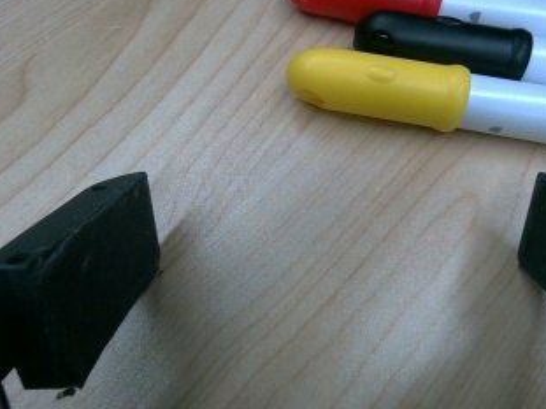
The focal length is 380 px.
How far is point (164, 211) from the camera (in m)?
0.099
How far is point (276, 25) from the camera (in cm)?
12.5
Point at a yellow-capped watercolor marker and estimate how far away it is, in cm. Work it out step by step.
Location: (436, 97)
Endpoints: (482, 130), (490, 77)
Size in pixels = sqrt((490 - 482)^2 + (130 - 77)^2) = 54 px
Physical size ≈ 1.3 cm
Distance = focal length * physical size / size in pixels = 380 * 1.3 / 54 = 9.1 cm
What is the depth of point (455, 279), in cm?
9.3
